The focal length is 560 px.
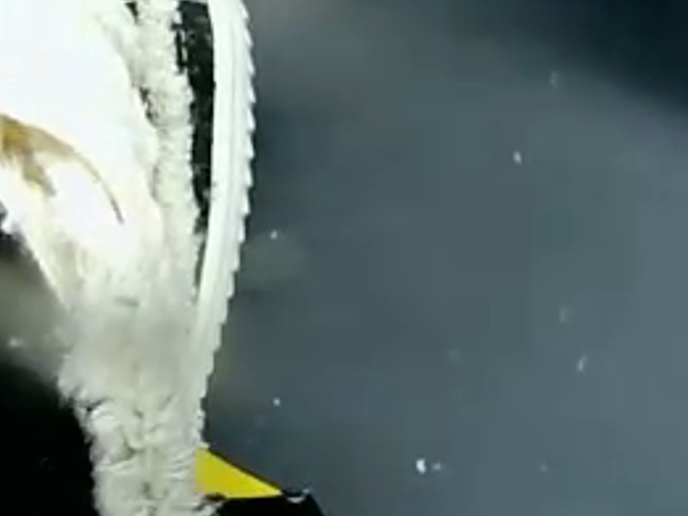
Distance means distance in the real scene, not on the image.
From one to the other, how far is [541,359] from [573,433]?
0.035 meters

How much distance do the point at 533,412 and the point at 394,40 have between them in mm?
119

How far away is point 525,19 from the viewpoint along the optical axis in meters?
0.159

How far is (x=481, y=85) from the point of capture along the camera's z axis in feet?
0.507

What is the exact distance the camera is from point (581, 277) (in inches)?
6.75

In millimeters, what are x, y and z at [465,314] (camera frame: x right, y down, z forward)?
(35, 16, 157)

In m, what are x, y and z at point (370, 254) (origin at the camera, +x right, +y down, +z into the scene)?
(0.007, -0.001, 0.146)

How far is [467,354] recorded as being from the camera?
159 mm

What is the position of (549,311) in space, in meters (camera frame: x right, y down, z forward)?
(0.066, 0.017, 0.168)

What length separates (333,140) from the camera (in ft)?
0.462

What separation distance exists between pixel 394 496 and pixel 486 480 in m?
0.033

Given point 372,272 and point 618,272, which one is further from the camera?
point 618,272

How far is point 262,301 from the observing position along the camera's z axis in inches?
5.42

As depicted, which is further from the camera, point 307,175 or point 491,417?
point 491,417

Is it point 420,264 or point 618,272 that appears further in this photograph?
point 618,272

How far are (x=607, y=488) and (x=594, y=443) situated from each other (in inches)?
1.02

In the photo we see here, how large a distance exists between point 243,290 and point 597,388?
0.130 meters

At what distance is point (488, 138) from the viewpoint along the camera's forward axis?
0.513 ft

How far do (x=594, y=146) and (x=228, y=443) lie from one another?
145 mm

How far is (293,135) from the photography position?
13.7 cm

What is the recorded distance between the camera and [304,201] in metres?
0.139
